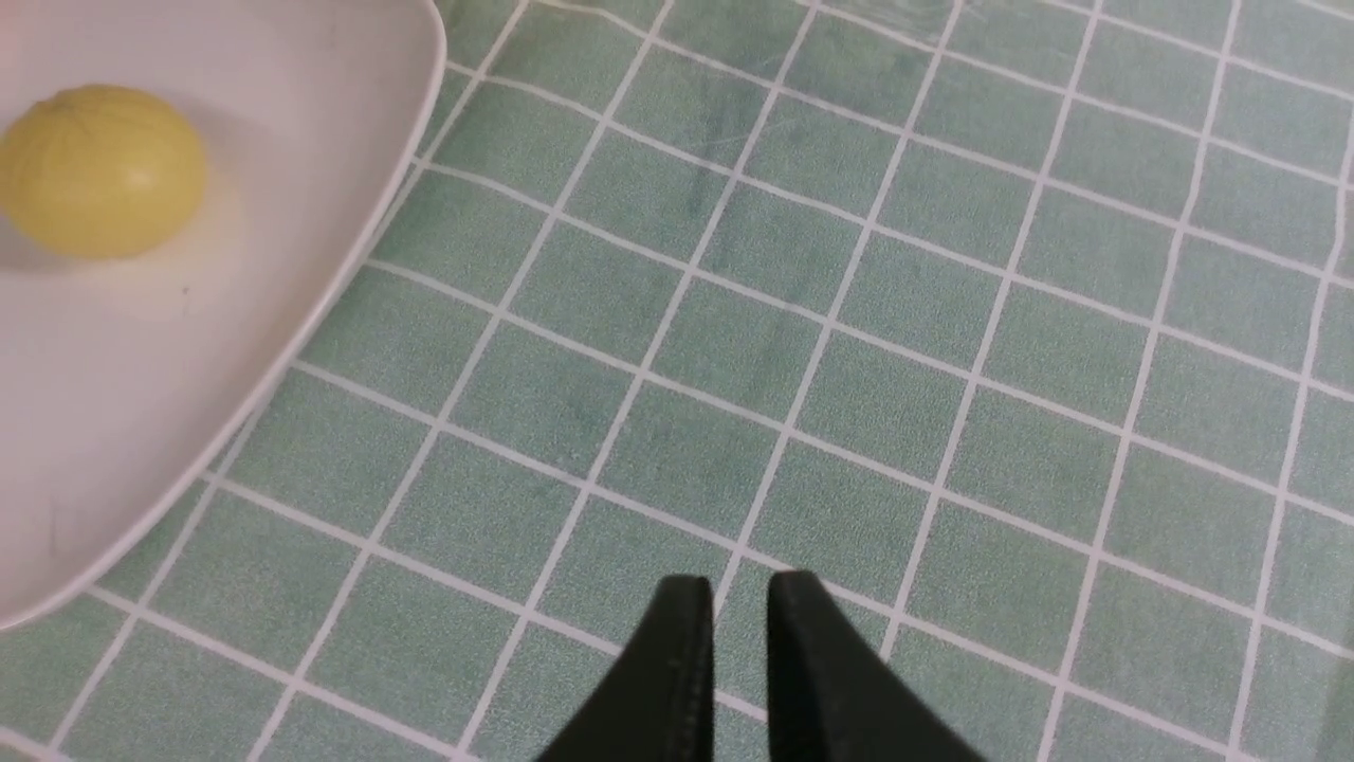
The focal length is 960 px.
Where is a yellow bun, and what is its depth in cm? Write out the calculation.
Position in the image: (101, 171)
Endpoints: (104, 85), (104, 258)
Size in the image = 258 − 85 = 173 px
Actual size ≈ 5.1 cm
Depth = focal length × actual size / size in the image = 960 × 5.1 / 173 = 28.3 cm
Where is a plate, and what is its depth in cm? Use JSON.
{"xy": [128, 372], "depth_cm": 29.1}
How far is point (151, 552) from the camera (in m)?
0.273
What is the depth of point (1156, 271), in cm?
32.2
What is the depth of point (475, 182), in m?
0.324
